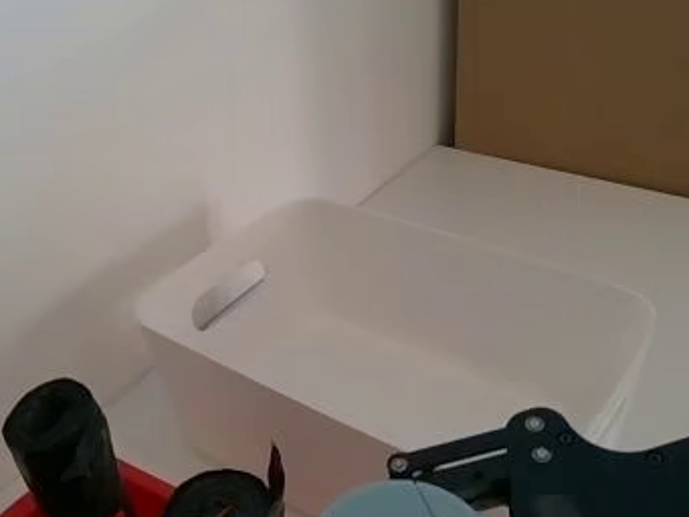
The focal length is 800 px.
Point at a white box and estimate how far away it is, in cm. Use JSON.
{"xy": [346, 336], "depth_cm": 66.2}
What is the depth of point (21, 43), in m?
0.478
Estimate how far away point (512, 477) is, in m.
0.226
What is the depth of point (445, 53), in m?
0.946
